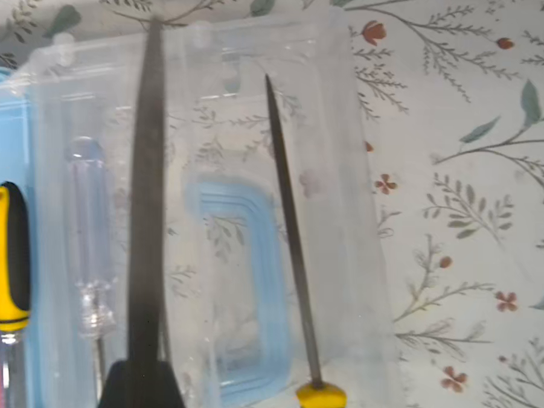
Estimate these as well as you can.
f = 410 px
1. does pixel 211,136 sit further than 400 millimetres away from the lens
no
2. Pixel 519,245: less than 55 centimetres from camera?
yes
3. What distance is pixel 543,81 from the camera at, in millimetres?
318
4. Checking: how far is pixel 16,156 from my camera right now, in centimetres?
25.1
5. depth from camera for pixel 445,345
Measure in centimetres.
30.3
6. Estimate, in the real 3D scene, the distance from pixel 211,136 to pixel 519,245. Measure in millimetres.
198
